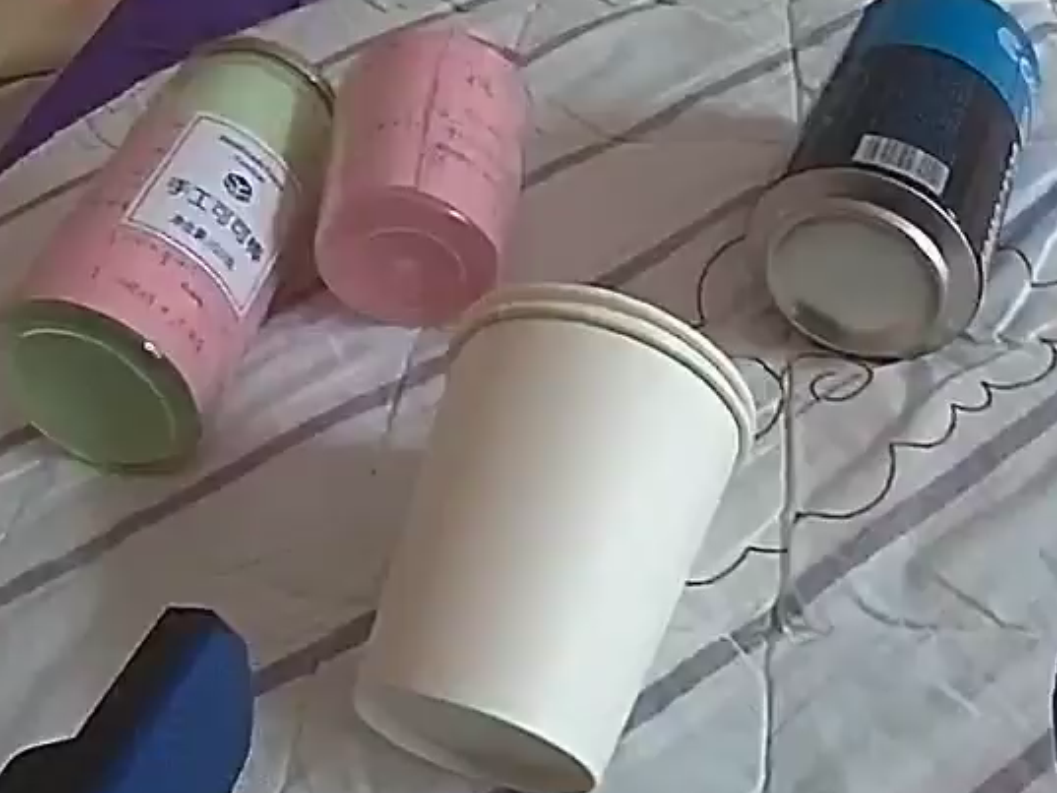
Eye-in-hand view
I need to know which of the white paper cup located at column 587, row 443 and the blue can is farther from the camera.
the blue can
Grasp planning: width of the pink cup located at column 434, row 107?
2.2 inches
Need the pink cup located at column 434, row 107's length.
3.6 inches
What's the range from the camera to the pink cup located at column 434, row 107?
13.6 inches
